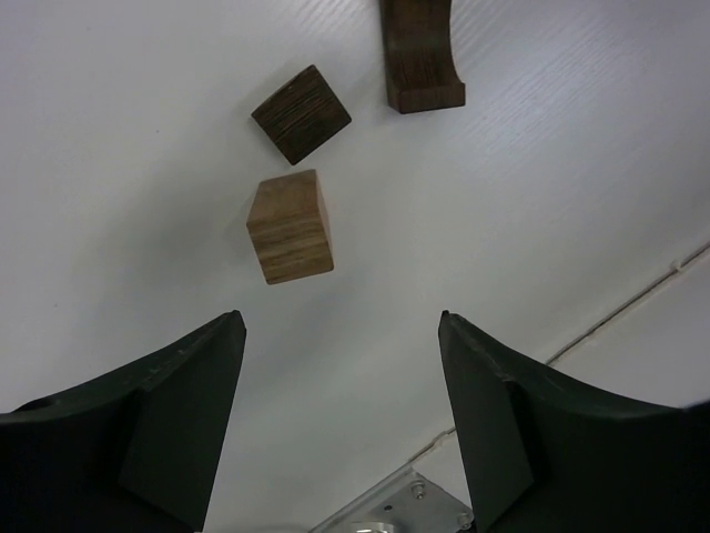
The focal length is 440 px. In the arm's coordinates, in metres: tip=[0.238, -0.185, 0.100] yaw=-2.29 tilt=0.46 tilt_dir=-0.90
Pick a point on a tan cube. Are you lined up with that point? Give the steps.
Tan cube: at (286, 224)
Going straight down, the gripper lands at: (334, 273)
Gap right in the image ≈ -0.018 m
Gap up in the image ≈ 0.022 m
Image right, in the arm's axes = (cos(yaw), sin(yaw)) = (cos(-2.29), sin(-2.29)) = (-0.659, -0.752)
Image up, in the arm's axes = (-sin(yaw), cos(yaw)) = (0.752, -0.659)
Move = gap right * image right + gap up * image up = -0.018 * (-0.659, -0.752) + 0.022 * (0.752, -0.659) = (0.028, -0.001) m
Goal = tip + move = (0.238, -0.185) + (0.028, -0.001) = (0.266, -0.186) m
Length of the move = sqrt(0.028^2 + (-0.001)^2) = 0.028 m
Lined up (within 0.02 m)? 0.028 >= 0.02, so no
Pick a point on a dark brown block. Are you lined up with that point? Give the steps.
Dark brown block: at (304, 113)
Going straight down, the gripper lands at: (334, 273)
Gap right in the image ≈ -0.009 m
Gap up in the image ≈ 0.061 m
Image right, in the arm's axes = (cos(yaw), sin(yaw)) = (cos(-2.29), sin(-2.29)) = (-0.659, -0.752)
Image up, in the arm's axes = (-sin(yaw), cos(yaw)) = (0.752, -0.659)
Move = gap right * image right + gap up * image up = -0.009 * (-0.659, -0.752) + 0.061 * (0.752, -0.659) = (0.052, -0.033) m
Goal = tip + move = (0.238, -0.185) + (0.052, -0.033) = (0.290, -0.218) m
Length of the move = sqrt(0.052^2 + (-0.033)^2) = 0.062 m
Lined up (within 0.02 m)? 0.062 >= 0.02, so no
